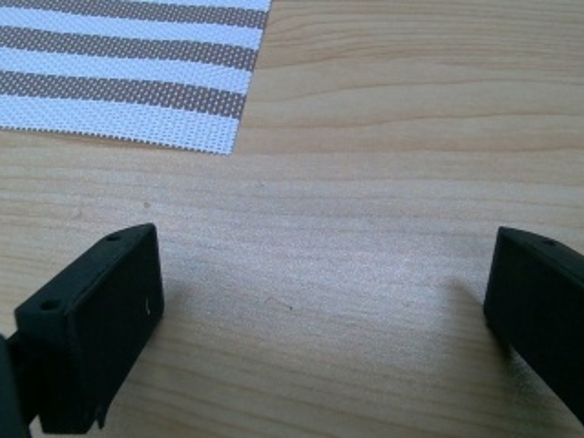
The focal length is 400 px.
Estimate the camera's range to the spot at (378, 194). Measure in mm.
The spot at (378, 194) sits about 119 millimeters away.

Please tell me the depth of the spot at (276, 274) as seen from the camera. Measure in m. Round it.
Roughly 0.11 meters.

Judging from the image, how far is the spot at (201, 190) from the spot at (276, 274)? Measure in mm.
Approximately 35 millimeters.

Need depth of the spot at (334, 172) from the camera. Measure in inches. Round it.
Close to 5 inches.

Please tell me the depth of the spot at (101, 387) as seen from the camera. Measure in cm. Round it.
Roughly 6 centimeters from the viewpoint.

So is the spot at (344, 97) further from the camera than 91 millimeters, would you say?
Yes

